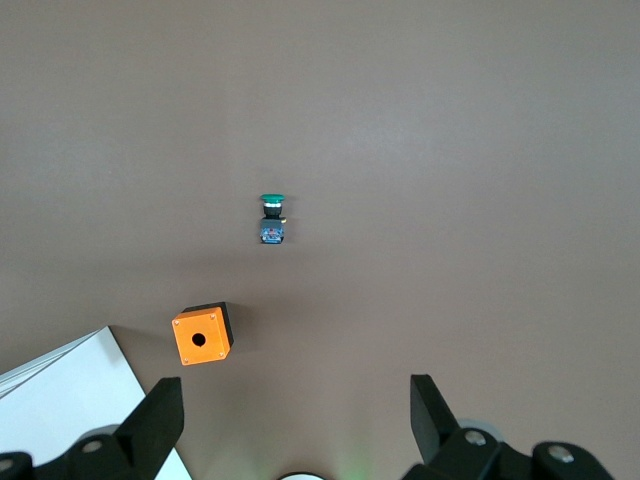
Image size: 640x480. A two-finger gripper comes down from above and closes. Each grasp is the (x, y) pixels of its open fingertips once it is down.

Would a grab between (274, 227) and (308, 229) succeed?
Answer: No

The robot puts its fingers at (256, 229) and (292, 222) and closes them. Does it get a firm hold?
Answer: Yes

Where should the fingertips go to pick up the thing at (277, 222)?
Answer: [[256, 218], [291, 218]]

